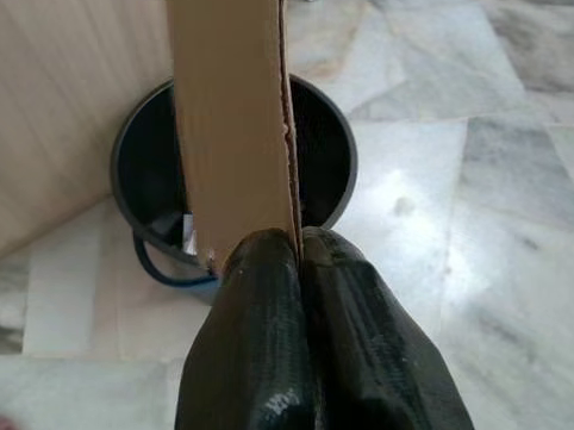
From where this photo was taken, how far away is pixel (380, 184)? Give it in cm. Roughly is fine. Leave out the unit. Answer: 87
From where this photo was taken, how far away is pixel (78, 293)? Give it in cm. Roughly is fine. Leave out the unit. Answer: 76
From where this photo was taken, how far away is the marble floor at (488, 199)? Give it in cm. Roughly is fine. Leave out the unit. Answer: 87
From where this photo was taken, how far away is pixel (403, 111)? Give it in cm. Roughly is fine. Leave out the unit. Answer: 94
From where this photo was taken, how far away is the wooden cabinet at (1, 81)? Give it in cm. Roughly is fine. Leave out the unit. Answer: 48
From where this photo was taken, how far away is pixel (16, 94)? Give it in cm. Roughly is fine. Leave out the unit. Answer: 50
